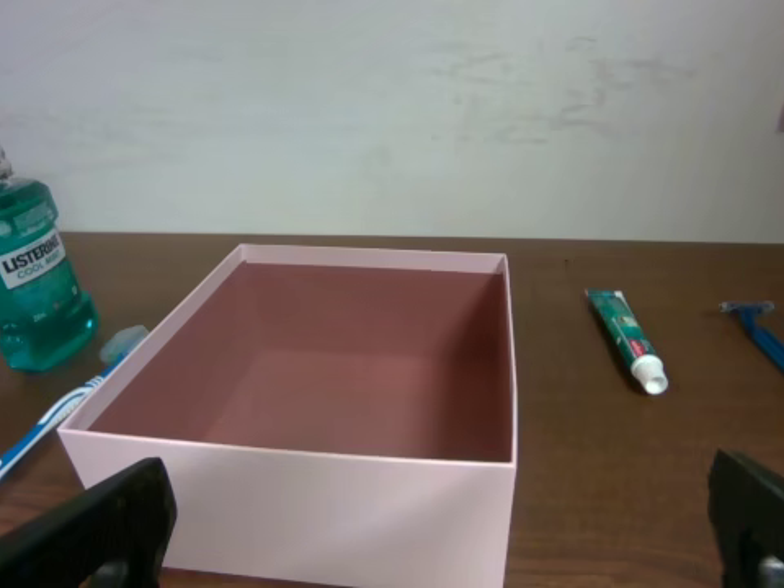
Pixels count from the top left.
Q1. Which way, left or right, should a helper shove the toothpaste tube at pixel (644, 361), as seen by the camera, so the gap between it and the gripper grows?
A1. right

Q2. Laying a cloth over one half of the frame, right or left, which half leaves the toothpaste tube covered?
A2. right

